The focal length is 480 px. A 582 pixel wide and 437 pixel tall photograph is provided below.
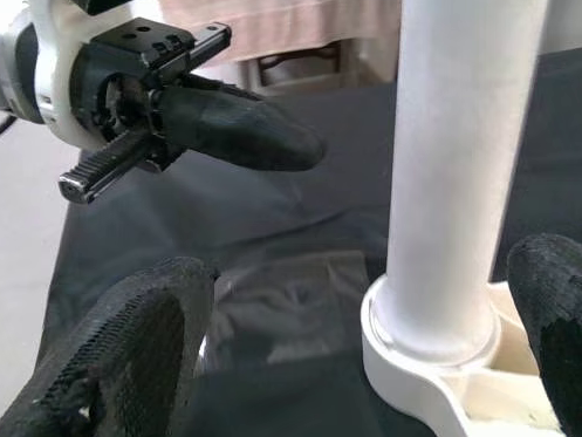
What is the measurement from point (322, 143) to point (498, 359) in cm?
12.7

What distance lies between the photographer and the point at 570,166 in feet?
1.164

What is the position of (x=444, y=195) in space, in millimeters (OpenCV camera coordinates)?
(56, -8, 168)

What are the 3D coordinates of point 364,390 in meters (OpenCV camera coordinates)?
(0.039, 0.091, 0.248)

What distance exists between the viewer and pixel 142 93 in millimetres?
199

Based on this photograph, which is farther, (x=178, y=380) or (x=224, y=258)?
(x=224, y=258)

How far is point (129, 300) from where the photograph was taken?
75mm

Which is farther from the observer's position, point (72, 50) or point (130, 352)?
point (72, 50)

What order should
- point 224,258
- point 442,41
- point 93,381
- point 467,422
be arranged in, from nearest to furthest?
point 93,381 < point 442,41 < point 467,422 < point 224,258

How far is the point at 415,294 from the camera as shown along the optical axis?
0.204 metres

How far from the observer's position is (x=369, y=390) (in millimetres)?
247

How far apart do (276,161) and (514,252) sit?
119mm

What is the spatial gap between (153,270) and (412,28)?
0.349ft

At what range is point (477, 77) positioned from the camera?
14.0 cm

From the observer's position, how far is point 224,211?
355 mm

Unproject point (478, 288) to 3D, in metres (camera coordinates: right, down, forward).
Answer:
(0.080, 0.030, 0.198)

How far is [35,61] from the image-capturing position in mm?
208

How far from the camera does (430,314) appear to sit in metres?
0.205

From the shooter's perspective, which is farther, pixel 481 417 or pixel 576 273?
pixel 481 417

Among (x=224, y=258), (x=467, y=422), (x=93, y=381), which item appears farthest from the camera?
(x=224, y=258)

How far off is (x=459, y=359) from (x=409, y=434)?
1.92 inches

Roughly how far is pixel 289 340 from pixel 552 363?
20.6cm

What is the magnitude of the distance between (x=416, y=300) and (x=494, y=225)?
0.048 m
